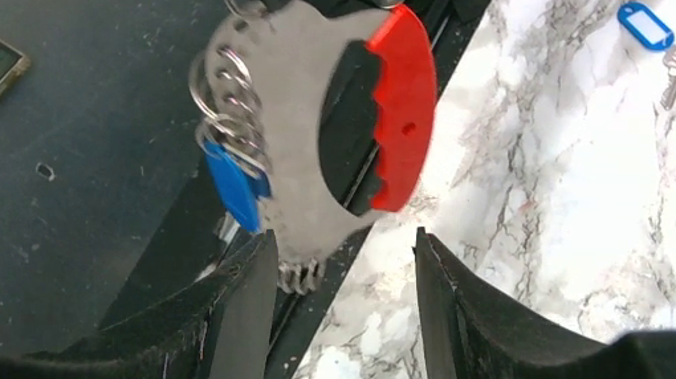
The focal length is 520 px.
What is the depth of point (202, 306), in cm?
9.4
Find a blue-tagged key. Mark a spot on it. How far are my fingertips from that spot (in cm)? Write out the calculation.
Where the fingertips would meet: at (345, 248), depth ≈ 14.9 cm
Blue-tagged key: at (635, 16), depth ≈ 38.7 cm
Forward = object depth - fingertip depth = 38.7 - 14.9 = 23.8 cm
Right of the fingertips ≈ 20.8 cm
Down from the fingertips ≈ -14.2 cm
Distance = √(forward² + right² + down²) = √(23.8² + 20.8² + (-14.2)²) = 34.7 cm
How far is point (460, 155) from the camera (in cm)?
37.7
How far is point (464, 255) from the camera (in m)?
0.348
